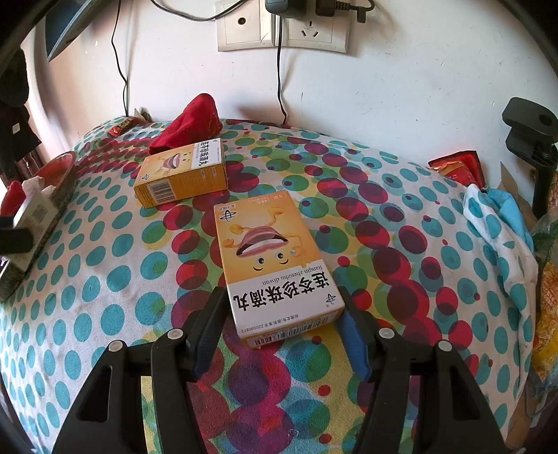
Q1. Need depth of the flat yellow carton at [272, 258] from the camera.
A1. 10.7 centimeters.

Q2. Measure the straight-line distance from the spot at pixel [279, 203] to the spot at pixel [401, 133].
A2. 20.2 centimeters.

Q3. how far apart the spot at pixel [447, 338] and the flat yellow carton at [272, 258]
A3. 13.0 centimeters.

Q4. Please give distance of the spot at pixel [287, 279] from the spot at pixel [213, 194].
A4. 11.9 centimeters.

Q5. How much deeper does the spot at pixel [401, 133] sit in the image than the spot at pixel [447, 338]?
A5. 11.3 centimeters.

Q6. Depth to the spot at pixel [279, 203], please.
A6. 13.2 centimeters.

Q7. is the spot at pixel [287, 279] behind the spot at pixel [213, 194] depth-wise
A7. No.

